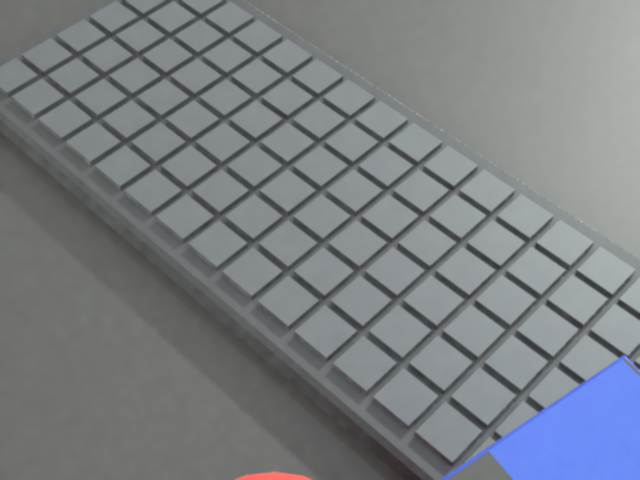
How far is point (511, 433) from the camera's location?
0.170 meters

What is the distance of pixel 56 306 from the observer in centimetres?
38.1

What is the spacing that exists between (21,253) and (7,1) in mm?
161

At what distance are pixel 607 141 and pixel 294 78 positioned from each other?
0.467ft

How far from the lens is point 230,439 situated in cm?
34.8

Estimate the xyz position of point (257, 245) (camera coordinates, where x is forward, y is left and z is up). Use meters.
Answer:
(0.384, 0.024, -0.002)

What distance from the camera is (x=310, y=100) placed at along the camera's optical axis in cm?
43.1

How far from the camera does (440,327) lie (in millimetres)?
362

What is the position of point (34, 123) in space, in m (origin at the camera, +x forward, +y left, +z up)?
(0.421, 0.121, 0.050)

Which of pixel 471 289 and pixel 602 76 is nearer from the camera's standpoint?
pixel 471 289

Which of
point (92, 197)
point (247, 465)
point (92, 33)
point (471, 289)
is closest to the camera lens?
point (247, 465)

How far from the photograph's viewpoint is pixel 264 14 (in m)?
0.469

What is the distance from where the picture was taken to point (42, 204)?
0.412 metres

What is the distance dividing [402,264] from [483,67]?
14.0cm

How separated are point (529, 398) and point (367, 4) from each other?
0.779 ft

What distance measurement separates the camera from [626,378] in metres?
0.177

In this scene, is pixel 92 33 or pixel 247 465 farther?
pixel 92 33

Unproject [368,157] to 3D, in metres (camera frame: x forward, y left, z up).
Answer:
(0.410, -0.020, 0.034)

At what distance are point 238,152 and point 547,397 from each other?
0.160m

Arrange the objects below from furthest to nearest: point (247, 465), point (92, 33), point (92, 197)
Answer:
point (92, 33)
point (92, 197)
point (247, 465)

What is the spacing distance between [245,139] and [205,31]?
2.82 inches

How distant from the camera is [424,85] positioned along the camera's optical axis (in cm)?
46.2
